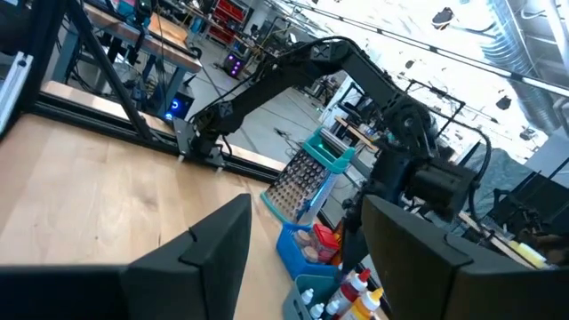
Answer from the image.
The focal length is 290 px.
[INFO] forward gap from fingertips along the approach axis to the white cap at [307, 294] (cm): 27.1
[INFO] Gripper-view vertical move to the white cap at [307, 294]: down
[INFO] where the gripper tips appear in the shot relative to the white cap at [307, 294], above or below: above
